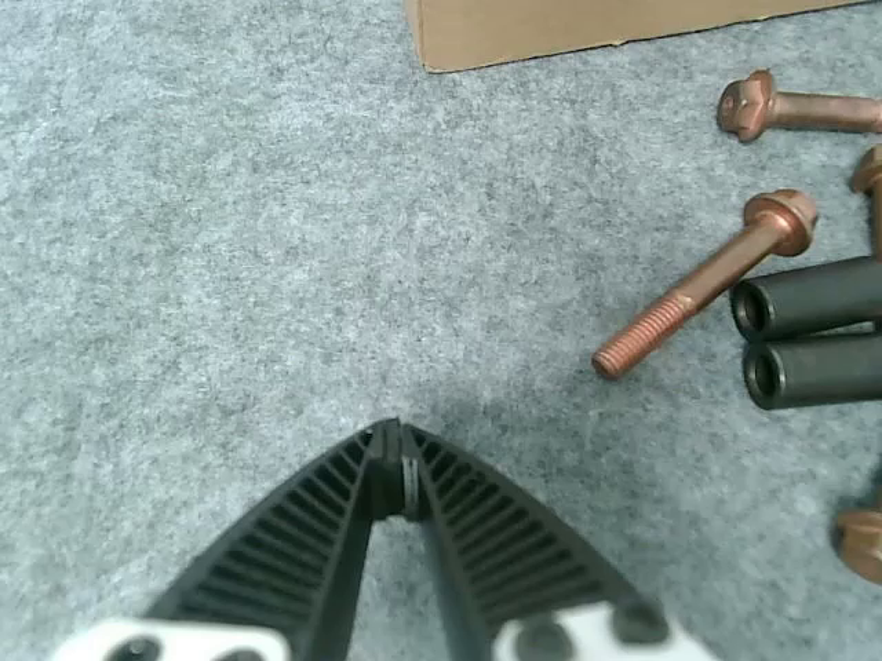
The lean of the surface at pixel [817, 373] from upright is 86 degrees.
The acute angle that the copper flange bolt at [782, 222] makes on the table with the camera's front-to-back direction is 47 degrees.
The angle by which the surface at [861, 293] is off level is 3 degrees.
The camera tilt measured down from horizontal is 68 degrees.
